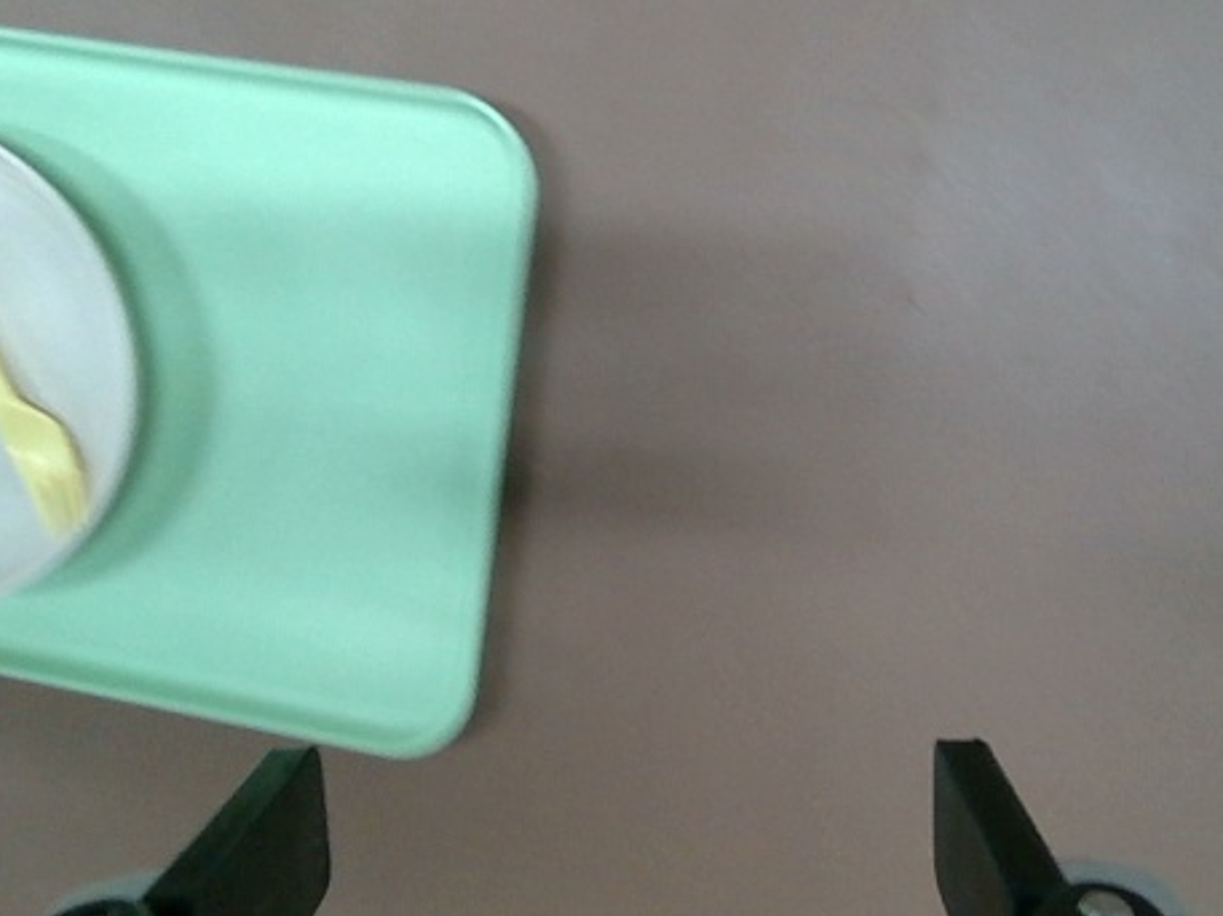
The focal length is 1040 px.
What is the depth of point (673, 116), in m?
0.385
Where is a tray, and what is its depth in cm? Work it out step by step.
Position in the image: (322, 464)
Edge pixels: (109, 695), (197, 58)
Apparent size = √((197 − 109)² + (695 − 58)²) = 643 px
Actual size ≈ 27.0 cm
Distance from the camera = focal length × actual size ÷ apparent size = 1040 × 27.0 ÷ 643 = 43.7 cm
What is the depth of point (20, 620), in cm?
44.2
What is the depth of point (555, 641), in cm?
41.8
